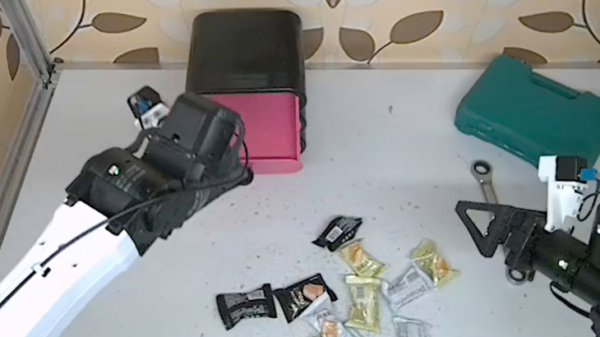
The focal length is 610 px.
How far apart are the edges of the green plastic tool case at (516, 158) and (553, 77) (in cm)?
20.7
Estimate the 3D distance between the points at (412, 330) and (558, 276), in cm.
26.4
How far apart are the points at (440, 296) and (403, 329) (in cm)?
8.6
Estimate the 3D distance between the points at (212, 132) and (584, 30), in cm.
92.9
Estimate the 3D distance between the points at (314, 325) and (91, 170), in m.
0.490
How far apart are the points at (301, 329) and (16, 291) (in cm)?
52.7
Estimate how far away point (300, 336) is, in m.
0.886
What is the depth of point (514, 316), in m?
0.906
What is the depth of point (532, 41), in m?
1.221
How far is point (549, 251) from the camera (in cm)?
69.3
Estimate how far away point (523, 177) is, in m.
1.056
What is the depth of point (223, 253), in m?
0.976
